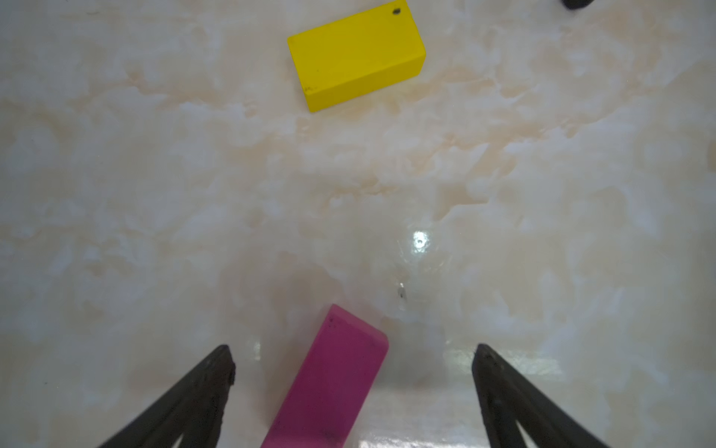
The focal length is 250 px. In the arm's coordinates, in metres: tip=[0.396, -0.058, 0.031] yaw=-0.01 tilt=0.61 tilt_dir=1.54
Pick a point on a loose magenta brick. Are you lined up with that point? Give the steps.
Loose magenta brick: at (332, 382)
Spot straight below the gripper: (354, 352)
Gap right in the picture ≈ -0.009 m
Gap up in the picture ≈ -0.011 m
Picture right, in the arm's axes = (cos(yaw), sin(yaw)) = (cos(-0.01), sin(-0.01)) = (1.000, -0.010)
Picture up, in the arm's axes = (-sin(yaw), cos(yaw)) = (0.010, 1.000)
Move = gap right × picture right + gap up × picture up = -0.009 × (1.000, -0.010) + (-0.011) × (0.010, 1.000) = (-0.009, -0.011) m
Target = tip + move = (0.396, -0.058) + (-0.009, -0.011) = (0.387, -0.069) m
Distance to move = √((-0.009)² + (-0.011)²) = 0.014 m
Lined up (within 0.02 m)? 0.014 < 0.02, so yes
